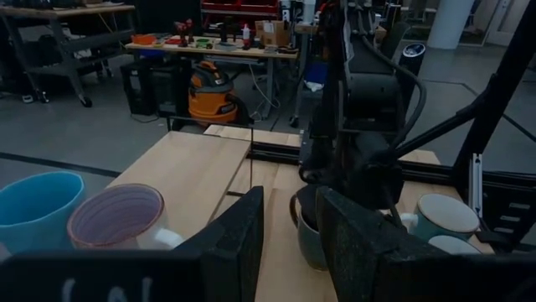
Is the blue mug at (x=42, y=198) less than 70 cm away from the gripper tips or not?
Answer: yes
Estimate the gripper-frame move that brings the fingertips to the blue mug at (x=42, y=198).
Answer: 27.9 cm left, 10.2 cm down and 18.2 cm forward
